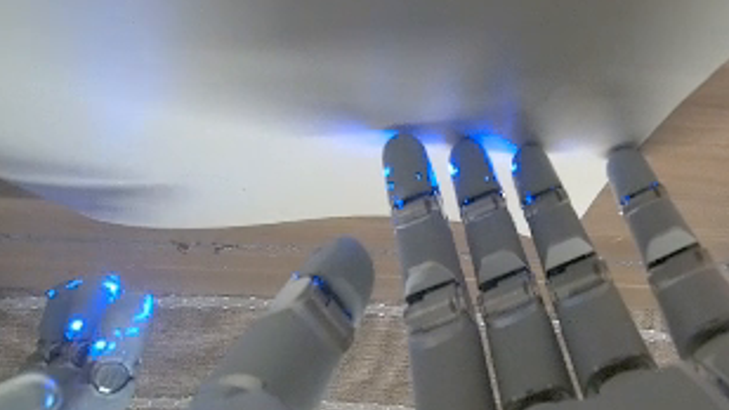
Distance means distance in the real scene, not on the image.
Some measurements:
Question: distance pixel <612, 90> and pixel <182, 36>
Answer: That's roughly 10.1 cm.

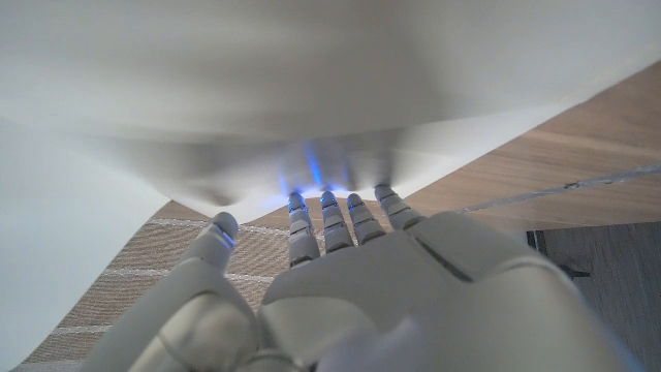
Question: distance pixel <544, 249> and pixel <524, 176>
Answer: That's roughly 188.7 cm.

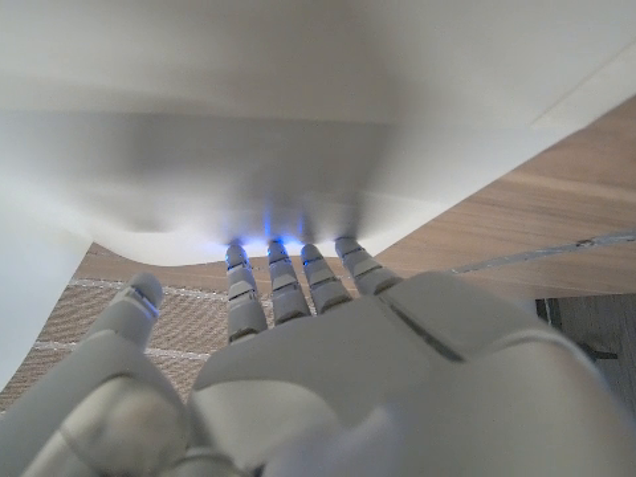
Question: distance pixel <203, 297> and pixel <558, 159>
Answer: That's roughly 57.7 cm.

